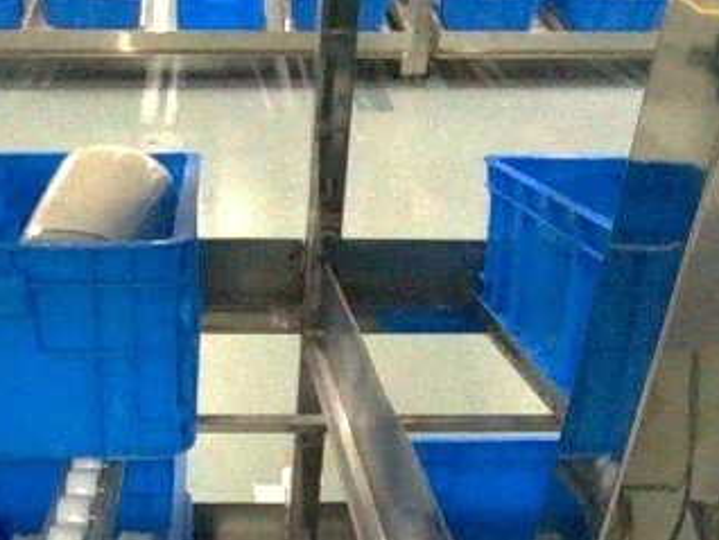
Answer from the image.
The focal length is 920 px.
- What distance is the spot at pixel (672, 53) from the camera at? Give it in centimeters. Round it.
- 22 cm.
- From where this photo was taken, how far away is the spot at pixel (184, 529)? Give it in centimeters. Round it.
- 106 cm.
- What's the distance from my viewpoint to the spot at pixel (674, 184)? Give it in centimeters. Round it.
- 22 cm.
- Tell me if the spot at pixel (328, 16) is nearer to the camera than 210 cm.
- Yes.
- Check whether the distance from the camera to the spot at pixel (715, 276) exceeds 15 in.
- No.
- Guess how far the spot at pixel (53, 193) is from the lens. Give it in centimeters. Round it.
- 88 cm.
